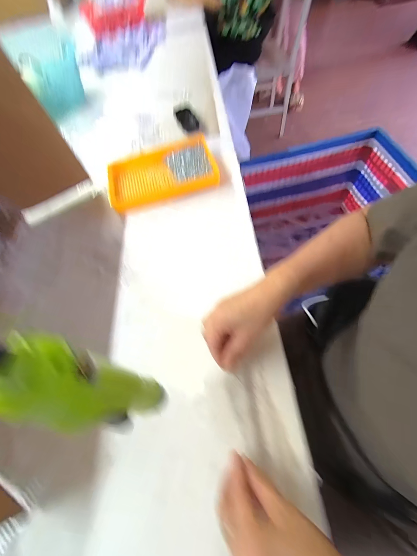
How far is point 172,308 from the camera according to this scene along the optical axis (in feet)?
1.46

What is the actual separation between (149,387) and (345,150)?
4.127 ft

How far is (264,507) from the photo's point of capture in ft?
0.73

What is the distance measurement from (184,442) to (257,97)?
7.472ft

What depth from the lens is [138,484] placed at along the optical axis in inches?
11.87

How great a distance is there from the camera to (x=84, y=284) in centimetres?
42.6

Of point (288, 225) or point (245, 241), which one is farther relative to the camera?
point (288, 225)

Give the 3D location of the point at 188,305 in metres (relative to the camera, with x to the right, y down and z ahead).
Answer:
(-0.040, 0.053, 0.452)

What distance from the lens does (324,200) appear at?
1309 millimetres

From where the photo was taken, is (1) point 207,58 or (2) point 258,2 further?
(2) point 258,2

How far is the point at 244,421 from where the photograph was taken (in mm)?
316

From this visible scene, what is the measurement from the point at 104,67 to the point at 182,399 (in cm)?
115.5

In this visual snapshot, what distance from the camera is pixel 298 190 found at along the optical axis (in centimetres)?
121.6

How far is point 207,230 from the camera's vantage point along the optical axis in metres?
0.50

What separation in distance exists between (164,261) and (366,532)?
0.55m

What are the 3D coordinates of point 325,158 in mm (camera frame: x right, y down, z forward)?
(531, -544, 1075)

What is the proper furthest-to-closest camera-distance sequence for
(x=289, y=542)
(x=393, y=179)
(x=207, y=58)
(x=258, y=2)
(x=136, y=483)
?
(x=258, y=2) > (x=393, y=179) > (x=207, y=58) > (x=136, y=483) > (x=289, y=542)

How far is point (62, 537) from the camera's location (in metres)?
0.27

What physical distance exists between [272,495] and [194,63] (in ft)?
3.76

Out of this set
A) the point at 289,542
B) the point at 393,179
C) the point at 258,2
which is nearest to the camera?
the point at 289,542

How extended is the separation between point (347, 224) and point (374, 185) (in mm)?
1011

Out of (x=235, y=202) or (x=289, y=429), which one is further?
(x=235, y=202)

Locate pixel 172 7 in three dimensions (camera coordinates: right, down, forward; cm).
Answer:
(-17.2, -127.8, 108.4)
